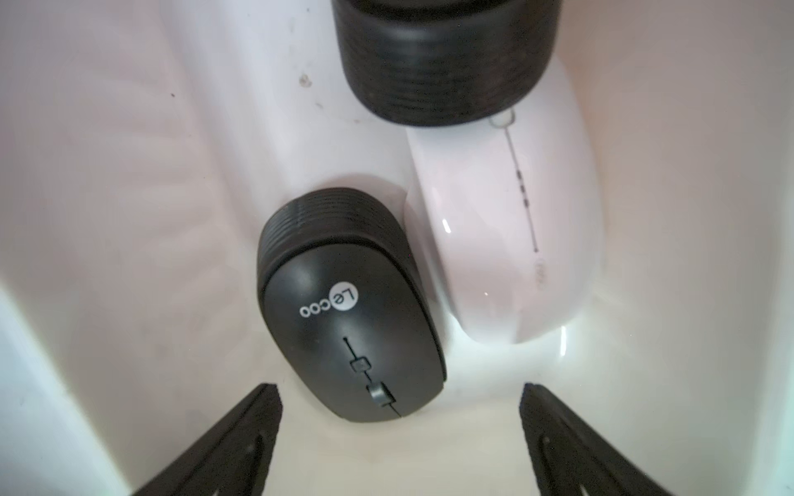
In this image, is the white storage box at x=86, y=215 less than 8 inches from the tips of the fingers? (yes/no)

yes

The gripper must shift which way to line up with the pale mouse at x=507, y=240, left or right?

right

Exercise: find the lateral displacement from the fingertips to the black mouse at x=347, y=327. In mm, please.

18 millimetres left

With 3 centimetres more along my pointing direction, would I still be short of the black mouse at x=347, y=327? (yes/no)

no

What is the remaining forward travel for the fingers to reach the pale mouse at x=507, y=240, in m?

about 0.016 metres

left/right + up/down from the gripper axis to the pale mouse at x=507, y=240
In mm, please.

34 millimetres right, 49 millimetres up

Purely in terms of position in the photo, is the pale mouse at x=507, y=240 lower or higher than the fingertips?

higher

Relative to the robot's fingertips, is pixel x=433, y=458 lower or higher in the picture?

lower

